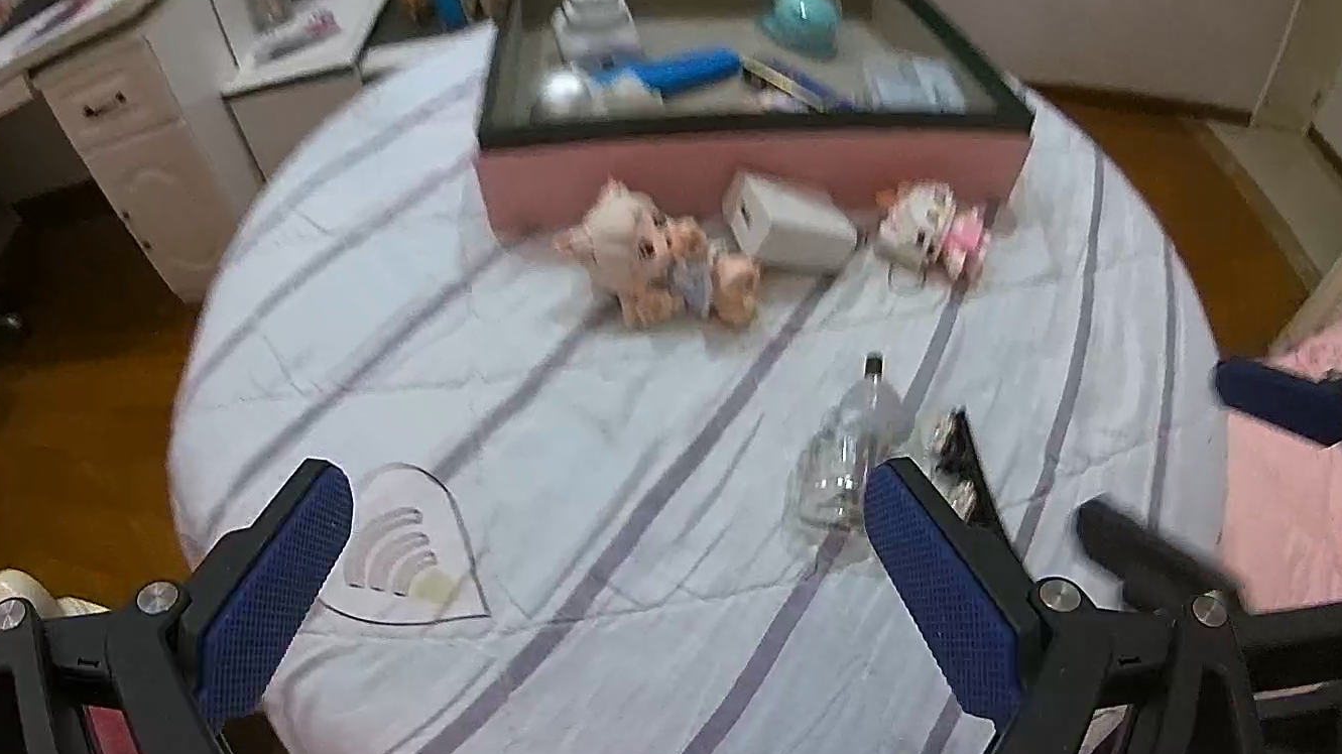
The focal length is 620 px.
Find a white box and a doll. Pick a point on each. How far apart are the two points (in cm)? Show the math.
White box: pixel (781, 224), depth ≈ 24.5 cm
Doll: pixel (658, 264), depth ≈ 24.3 cm
Offset in the image plane ≈ 5.4 cm
Depth offset = 24.5 − 24.3 = 0.2 cm
Total distance = √(offset in the image plane² + depth offset²) = √(5.4² + 0.2²) = 5.4 cm
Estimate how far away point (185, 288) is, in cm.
120.3
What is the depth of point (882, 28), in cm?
40.8
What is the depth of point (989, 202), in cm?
28.9
